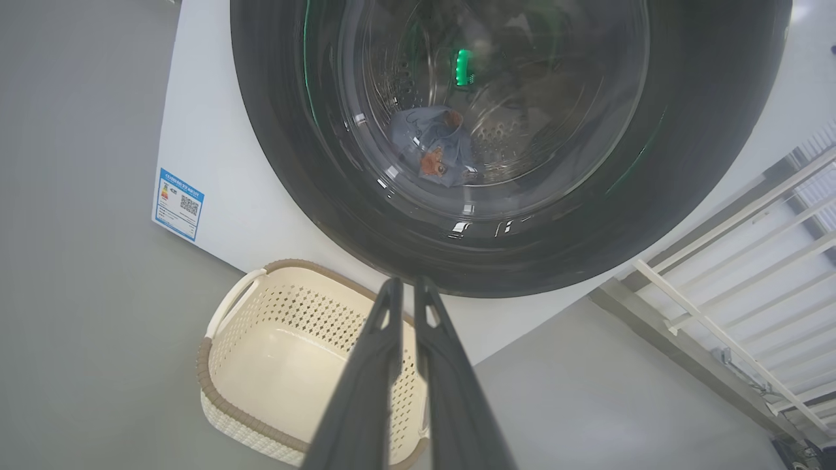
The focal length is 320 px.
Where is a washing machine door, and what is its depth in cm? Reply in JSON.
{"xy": [273, 164], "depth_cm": 36.4}
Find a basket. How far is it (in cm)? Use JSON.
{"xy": [235, 307], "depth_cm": 37.9}
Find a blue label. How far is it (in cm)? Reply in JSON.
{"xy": [177, 205], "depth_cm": 46.7}
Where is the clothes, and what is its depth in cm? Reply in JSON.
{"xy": [430, 147], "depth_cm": 45.4}
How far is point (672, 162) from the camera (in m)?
0.296
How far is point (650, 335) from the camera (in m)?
1.549
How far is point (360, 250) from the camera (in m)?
0.408
